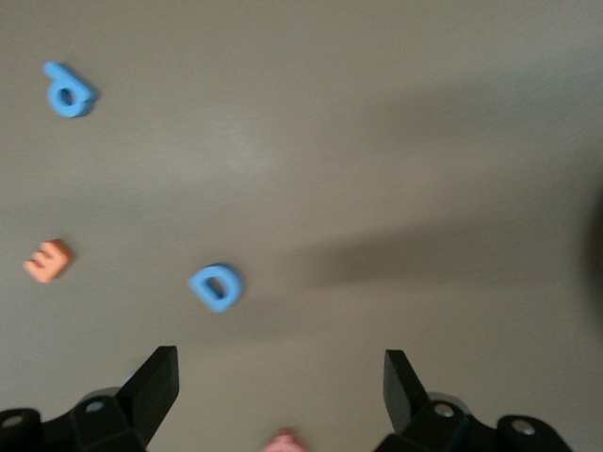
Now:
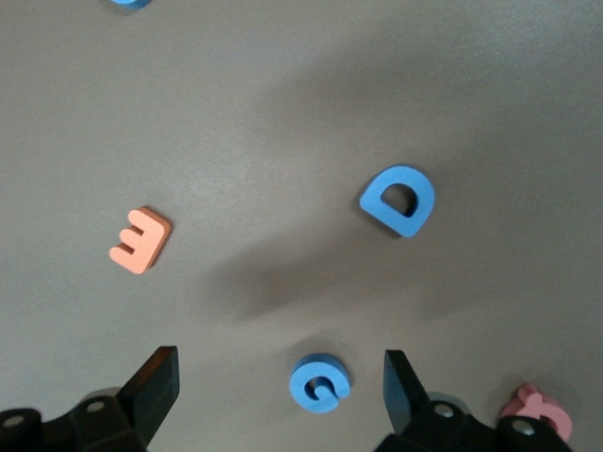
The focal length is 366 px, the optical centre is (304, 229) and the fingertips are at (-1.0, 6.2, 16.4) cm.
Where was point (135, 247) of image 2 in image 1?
[42, 265]
